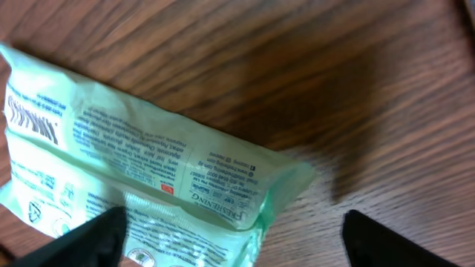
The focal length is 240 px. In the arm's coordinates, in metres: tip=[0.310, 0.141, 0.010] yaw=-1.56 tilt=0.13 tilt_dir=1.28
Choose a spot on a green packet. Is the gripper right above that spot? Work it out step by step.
Green packet: pixel (107, 152)
Going straight down, the gripper lands at: (234, 220)
Offset right in the image ≈ -0.050 m
Offset up in the image ≈ 0.026 m
Image right, in the arm's axes = (cos(yaw), sin(yaw)) = (cos(-1.56), sin(-1.56)) = (0.011, -1.000)
Image up, in the arm's axes = (-sin(yaw), cos(yaw)) = (1.000, 0.011)
Move = offset right × image right + offset up × image up = -0.050 × (0.011, -1.000) + 0.026 × (1.000, 0.011) = (0.025, 0.050) m
Goal = tip + move = (0.310, 0.141) + (0.025, 0.050) = (0.335, 0.191) m
Distance to move = √(0.025² + 0.050²) = 0.056 m
Lined up (within 0.02 m)? 0.056 ≥ 0.02, so no
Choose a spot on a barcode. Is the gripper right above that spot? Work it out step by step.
Barcode: pixel (25, 119)
Going straight down, the gripper lands at: (234, 220)
Offset right in the image ≈ -0.085 m
Offset up in the image ≈ 0.037 m
Image right, in the arm's axes = (cos(yaw), sin(yaw)) = (cos(-1.56), sin(-1.56)) = (0.011, -1.000)
Image up, in the arm's axes = (-sin(yaw), cos(yaw)) = (1.000, 0.011)
Move = offset right × image right + offset up × image up = -0.085 × (0.011, -1.000) + 0.037 × (1.000, 0.011) = (0.036, 0.085) m
Goal = tip + move = (0.310, 0.141) + (0.036, 0.085) = (0.346, 0.226) m
Distance to move = √(0.036² + 0.085²) = 0.092 m
Lined up (within 0.02 m)? 0.092 ≥ 0.02, so no
